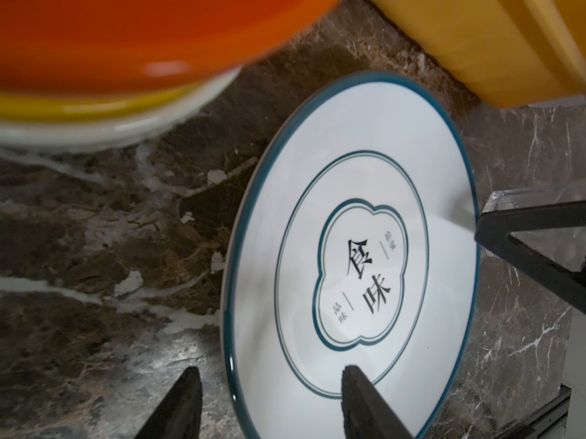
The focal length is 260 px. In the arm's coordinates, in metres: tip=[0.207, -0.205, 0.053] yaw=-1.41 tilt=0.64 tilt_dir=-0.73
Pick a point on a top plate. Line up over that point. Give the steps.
Top plate: at (349, 250)
Where the gripper would land: (246, 362)
Offset right in the image ≈ 0.069 m
Offset up in the image ≈ 0.037 m
Image right, in the arm's axes = (cos(yaw), sin(yaw)) = (cos(-1.41), sin(-1.41)) = (0.160, -0.987)
Image up, in the arm's axes = (-sin(yaw), cos(yaw)) = (0.987, 0.160)
Move = offset right × image right + offset up × image up = 0.069 × (0.160, -0.987) + 0.037 × (0.987, 0.160) = (0.048, -0.062) m
Goal = tip + move = (0.207, -0.205) + (0.048, -0.062) = (0.255, -0.267) m
Distance to move = √(0.048² + (-0.062)²) = 0.078 m
Lined up before moving (within 0.02 m)? 0.078 ≥ 0.02, so no
